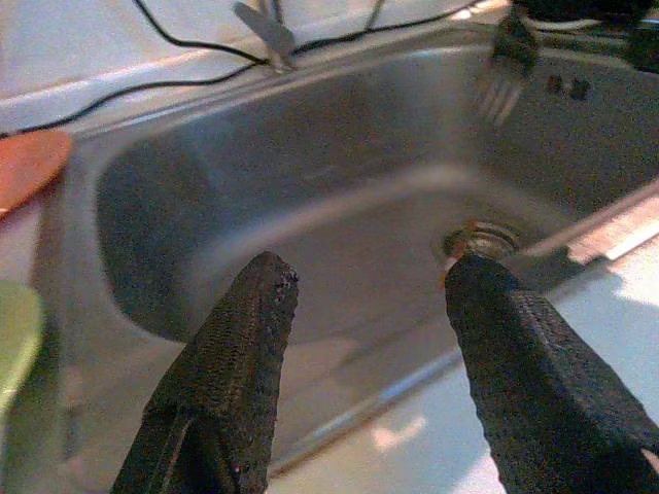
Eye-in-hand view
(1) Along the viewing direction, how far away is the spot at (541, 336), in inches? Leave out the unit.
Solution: 2.7
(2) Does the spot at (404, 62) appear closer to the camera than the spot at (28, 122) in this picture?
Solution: nope
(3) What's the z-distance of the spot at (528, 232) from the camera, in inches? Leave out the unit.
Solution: 18.8
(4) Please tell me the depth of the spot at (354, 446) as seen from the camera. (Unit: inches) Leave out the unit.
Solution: 4.8
